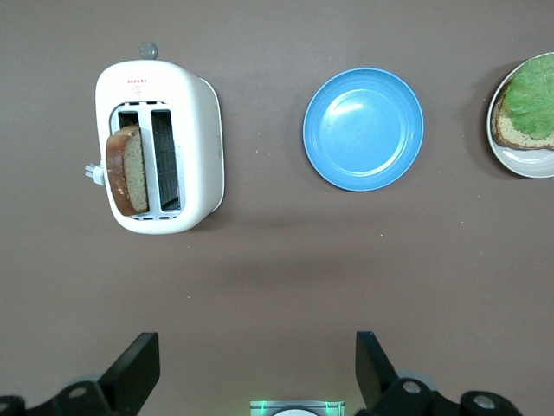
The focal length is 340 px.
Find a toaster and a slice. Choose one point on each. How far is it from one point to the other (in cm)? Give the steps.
Toaster: pixel (152, 94), depth ≈ 40.7 cm
Slice: pixel (124, 146), depth ≈ 38.0 cm
Difference in the image plane ≈ 7.2 cm
Depth difference = 40.7 − 38.0 = 2.7 cm
Distance = √(difference in the image plane² + depth difference²) = √(7.2² + 2.7²) = 7.7 cm
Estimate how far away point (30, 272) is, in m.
0.633
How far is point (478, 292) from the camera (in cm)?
63.0
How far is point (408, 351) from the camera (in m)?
0.659
